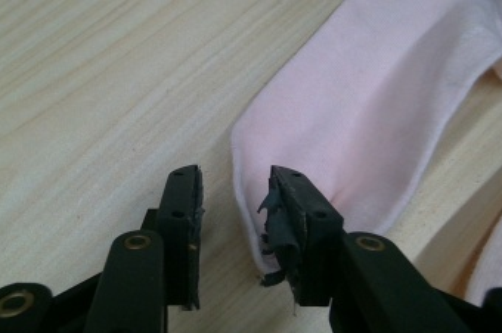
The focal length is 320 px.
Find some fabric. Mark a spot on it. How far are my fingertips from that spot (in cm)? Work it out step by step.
Where the fingertips would meet: at (234, 198), depth: about 11.4 cm
Fabric: at (344, 121), depth: about 12.8 cm
Ahead = object depth - fingertip depth = 12.8 - 11.4 = 1.4 cm
Right of the fingertips: about 4.6 cm
Down from the fingertips: about -3.0 cm
Total distance = sqrt(ahead^2 + right^2 + down^2) = sqrt(1.4^2 + 4.6^2 + (-3.0)^2) = 5.7 cm
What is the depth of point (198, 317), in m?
0.108
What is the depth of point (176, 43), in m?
0.140
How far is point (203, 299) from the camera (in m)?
0.110
